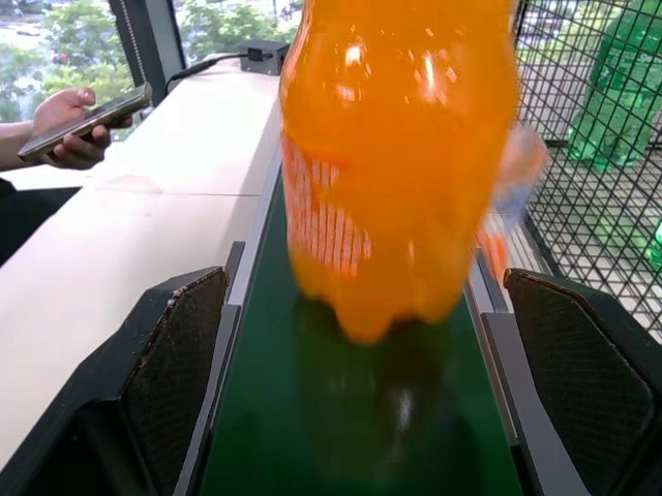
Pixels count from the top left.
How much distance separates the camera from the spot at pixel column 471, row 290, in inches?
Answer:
6.0 in
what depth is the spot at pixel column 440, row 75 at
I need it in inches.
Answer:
3.7 in
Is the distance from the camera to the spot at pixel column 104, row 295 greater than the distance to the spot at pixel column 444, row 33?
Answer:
yep
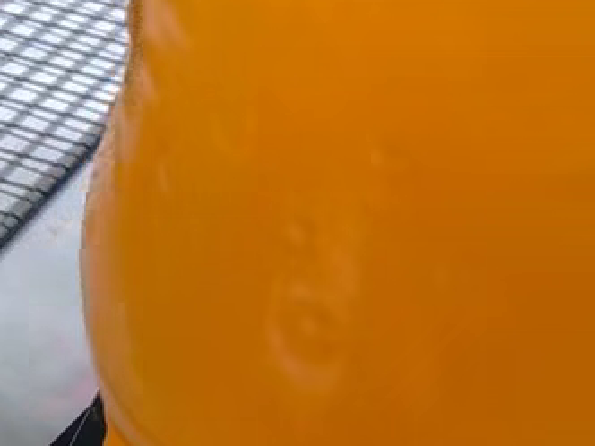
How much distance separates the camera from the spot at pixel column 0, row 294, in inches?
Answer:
7.6 in
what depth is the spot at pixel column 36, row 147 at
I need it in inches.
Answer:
9.4 in
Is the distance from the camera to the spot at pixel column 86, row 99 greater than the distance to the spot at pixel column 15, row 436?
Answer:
yep
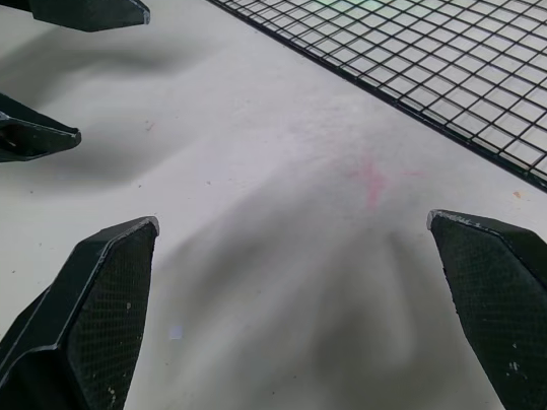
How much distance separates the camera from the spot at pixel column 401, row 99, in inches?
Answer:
7.4 in
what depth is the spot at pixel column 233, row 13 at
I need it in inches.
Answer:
9.9 in
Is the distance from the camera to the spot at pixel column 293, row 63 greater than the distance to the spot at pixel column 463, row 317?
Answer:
yep
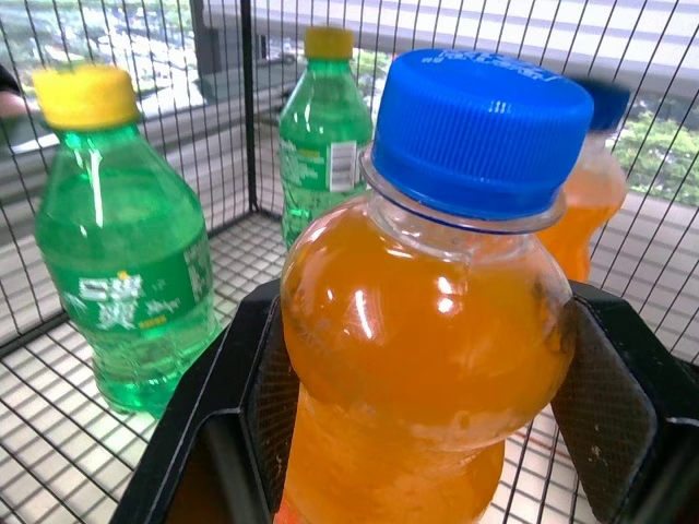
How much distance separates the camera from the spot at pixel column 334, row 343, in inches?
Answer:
2.7 in
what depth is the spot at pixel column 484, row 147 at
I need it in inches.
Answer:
2.2 in
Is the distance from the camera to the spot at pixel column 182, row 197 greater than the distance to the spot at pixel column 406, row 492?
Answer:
yep
